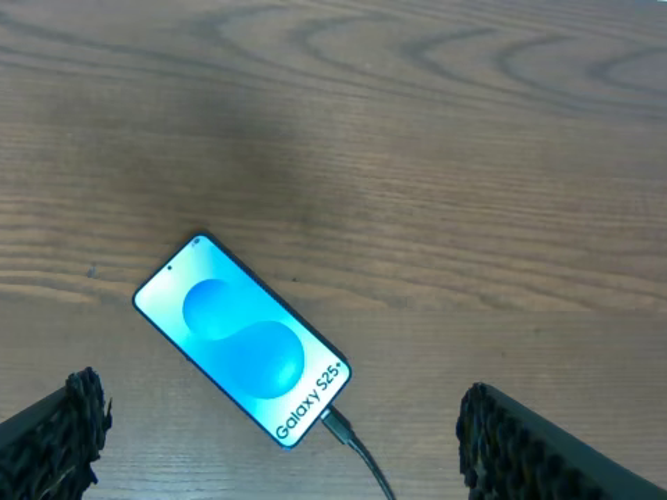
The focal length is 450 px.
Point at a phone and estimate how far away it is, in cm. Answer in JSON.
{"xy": [266, 356], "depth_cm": 32.4}
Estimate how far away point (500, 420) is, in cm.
8.4
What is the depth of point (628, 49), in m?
0.47
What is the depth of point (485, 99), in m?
0.43
